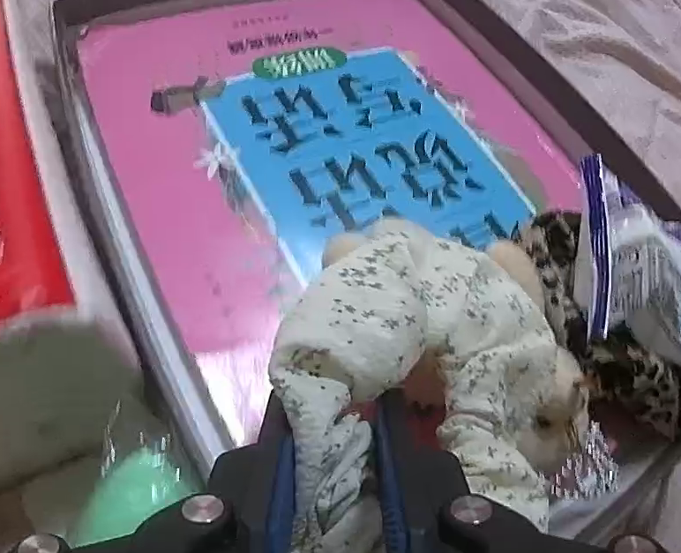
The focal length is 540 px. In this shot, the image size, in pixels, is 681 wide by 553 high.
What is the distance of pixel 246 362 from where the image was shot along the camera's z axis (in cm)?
17.8

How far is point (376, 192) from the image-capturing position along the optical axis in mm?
224

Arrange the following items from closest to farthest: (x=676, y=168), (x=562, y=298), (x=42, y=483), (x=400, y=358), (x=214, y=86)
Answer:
(x=400, y=358) < (x=42, y=483) < (x=562, y=298) < (x=214, y=86) < (x=676, y=168)

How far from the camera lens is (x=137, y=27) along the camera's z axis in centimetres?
24.8

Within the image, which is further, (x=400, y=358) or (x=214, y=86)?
(x=214, y=86)

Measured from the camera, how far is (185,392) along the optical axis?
16.9 centimetres

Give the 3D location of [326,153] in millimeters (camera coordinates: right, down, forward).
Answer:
(-6, -53, 230)

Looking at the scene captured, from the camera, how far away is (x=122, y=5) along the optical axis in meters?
0.240

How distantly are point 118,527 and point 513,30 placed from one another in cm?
29.0

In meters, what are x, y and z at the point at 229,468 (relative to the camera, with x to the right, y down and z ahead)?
(-0.020, 0.034, 0.090)

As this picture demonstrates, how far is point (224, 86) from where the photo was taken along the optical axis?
241 mm

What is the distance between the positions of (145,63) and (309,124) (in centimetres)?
8.8

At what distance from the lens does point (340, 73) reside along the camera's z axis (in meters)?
0.261

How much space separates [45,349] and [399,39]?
0.258 meters

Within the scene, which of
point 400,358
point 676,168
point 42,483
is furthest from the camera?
point 676,168

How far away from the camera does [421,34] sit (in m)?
0.293

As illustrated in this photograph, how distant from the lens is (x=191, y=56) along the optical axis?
0.247m

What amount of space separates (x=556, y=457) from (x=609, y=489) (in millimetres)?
27

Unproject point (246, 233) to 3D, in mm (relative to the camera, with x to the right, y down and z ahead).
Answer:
(-36, -16, 203)

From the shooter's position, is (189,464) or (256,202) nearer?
(189,464)

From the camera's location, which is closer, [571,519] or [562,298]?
[571,519]

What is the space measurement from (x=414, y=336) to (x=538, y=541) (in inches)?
2.37

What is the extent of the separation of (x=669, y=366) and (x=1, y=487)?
23.0 cm
